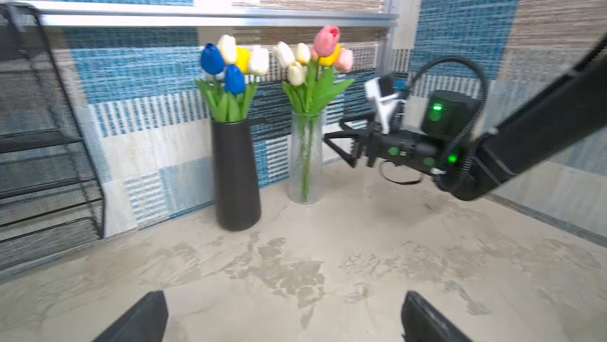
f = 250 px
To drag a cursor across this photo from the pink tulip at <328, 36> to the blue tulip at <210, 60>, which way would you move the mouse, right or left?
left
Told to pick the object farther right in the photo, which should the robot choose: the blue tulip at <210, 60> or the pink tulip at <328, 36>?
the pink tulip
